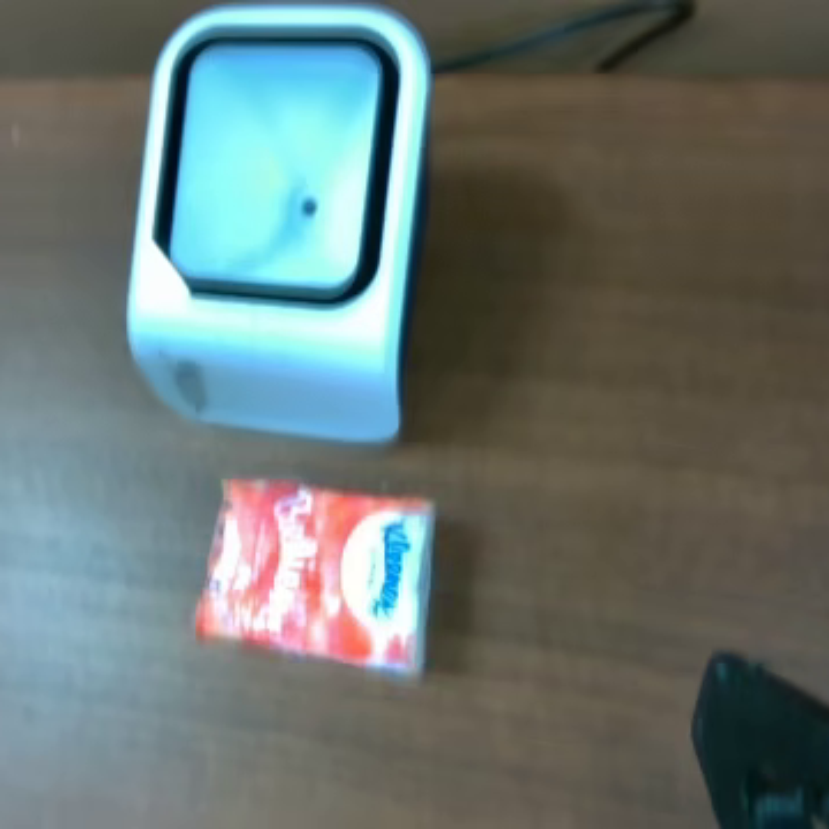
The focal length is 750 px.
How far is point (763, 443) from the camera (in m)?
0.253
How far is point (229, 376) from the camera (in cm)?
24.3
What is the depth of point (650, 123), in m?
0.302
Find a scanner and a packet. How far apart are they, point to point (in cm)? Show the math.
Scanner: at (282, 346), depth ≈ 22.7 cm
Packet: at (314, 574), depth ≈ 23.1 cm
Difference in the image plane ≈ 7.1 cm
Depth difference = 23.1 − 22.7 = 0.4 cm
Distance = √(difference in the image plane² + depth difference²) = √(7.1² + 0.4²) = 7.1 cm
